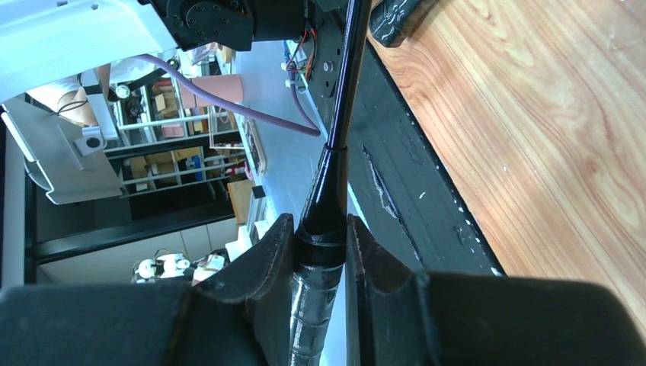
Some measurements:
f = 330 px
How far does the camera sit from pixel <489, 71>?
approximately 17.2 cm
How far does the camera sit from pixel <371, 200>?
approximately 30.8 cm
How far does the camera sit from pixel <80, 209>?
approximately 405.4 cm
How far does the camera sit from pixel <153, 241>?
approximately 378.8 cm
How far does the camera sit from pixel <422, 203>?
approximately 24.3 cm
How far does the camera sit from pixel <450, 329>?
approximately 3.2 cm
